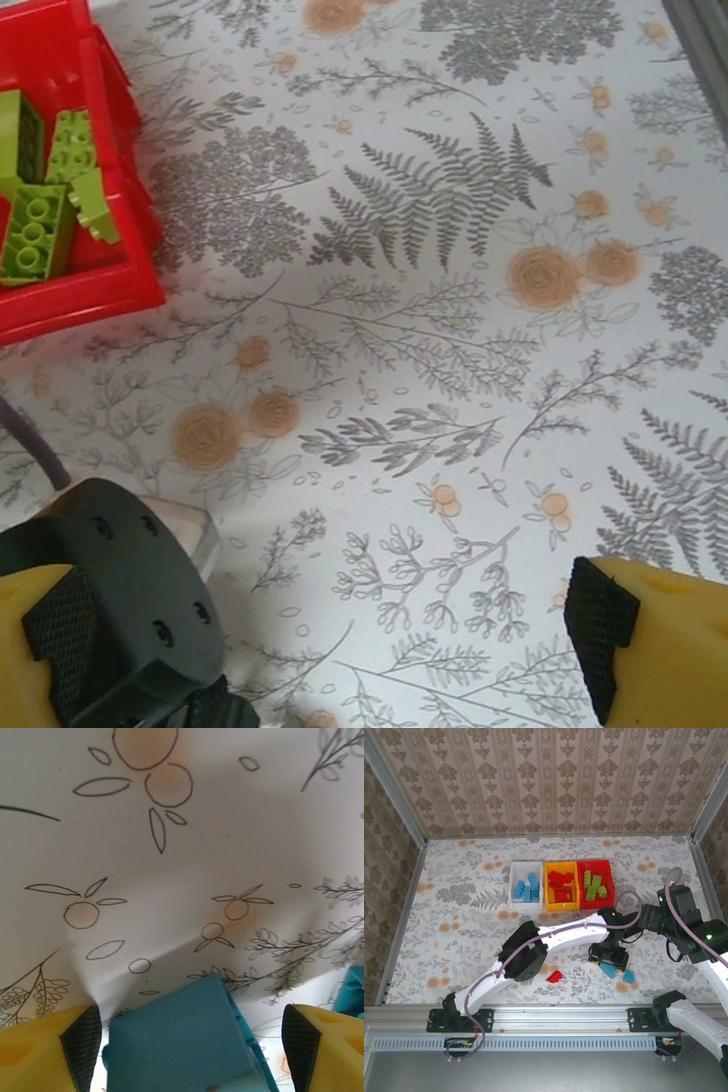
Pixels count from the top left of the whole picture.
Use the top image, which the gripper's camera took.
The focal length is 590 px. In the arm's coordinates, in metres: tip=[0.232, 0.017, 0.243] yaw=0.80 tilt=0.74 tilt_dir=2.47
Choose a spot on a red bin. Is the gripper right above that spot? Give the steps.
Red bin: pixel (31, 311)
Where the gripper would land: (366, 557)
Offset right in the image: about -0.178 m
Offset up in the image: about 0.133 m
Image right, in the arm's axes = (cos(yaw), sin(yaw)) = (cos(0.80), sin(0.80)) = (0.697, 0.717)
Image up, in the arm's axes = (-sin(yaw), cos(yaw)) = (-0.717, 0.697)
Move = offset right * image right + offset up * image up = -0.178 * (0.697, 0.717) + 0.133 * (-0.717, 0.697) = (-0.219, -0.035) m
New position = tip + move = (0.232, 0.017) + (-0.219, -0.035) = (0.013, -0.018) m
Distance to move = sqrt((-0.219)^2 + (-0.035)^2) = 0.222 m
Lined up (within 0.02 m)? 0.222 >= 0.02, so no
